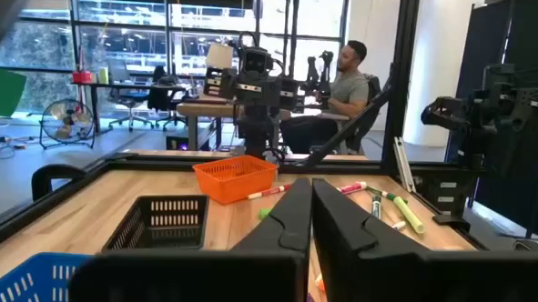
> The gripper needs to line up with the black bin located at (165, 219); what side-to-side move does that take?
8.2 inches left.
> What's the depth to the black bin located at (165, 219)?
18.9 inches or so.
